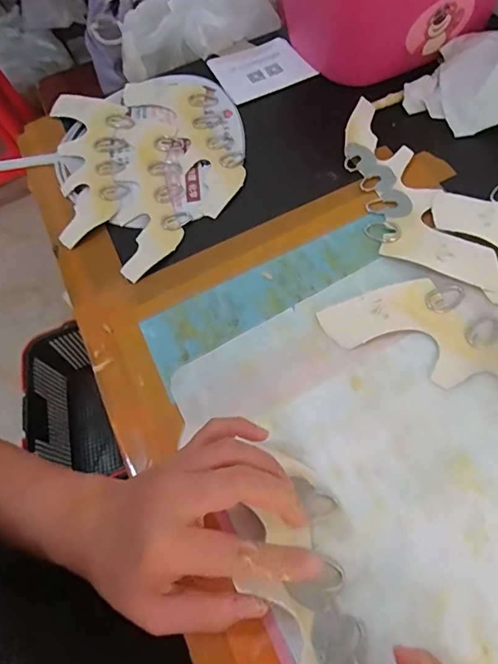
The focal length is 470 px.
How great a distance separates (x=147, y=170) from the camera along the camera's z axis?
18.74 inches

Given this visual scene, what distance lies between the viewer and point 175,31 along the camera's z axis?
0.54 meters

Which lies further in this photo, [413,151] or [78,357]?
[78,357]

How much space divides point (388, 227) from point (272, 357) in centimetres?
16.0

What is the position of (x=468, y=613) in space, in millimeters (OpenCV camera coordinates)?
(129, 162, 295)

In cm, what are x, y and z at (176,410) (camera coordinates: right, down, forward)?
(-5.3, 5.6, 36.8)

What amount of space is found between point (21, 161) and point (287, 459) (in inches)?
16.57

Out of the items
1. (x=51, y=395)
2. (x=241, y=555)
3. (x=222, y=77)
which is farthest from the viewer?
(x=51, y=395)

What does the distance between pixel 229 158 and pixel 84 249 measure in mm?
170

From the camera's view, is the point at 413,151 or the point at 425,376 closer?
the point at 425,376

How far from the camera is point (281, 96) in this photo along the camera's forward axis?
20.13 inches

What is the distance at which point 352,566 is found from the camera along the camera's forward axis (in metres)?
0.31

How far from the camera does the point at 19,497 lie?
1.046 ft

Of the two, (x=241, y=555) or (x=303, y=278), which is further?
(x=303, y=278)

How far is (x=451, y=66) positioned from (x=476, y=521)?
1.471 feet

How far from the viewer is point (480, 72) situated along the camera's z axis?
0.45 meters

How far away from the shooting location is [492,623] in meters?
0.29

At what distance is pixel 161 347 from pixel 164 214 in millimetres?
140

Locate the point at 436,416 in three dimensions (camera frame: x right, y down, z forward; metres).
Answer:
(0.134, 0.059, 0.341)

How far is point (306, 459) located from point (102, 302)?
0.21 meters

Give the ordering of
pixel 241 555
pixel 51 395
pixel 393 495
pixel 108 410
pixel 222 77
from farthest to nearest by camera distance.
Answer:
1. pixel 51 395
2. pixel 222 77
3. pixel 108 410
4. pixel 393 495
5. pixel 241 555

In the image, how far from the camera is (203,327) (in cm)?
39.7

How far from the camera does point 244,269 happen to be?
416 millimetres
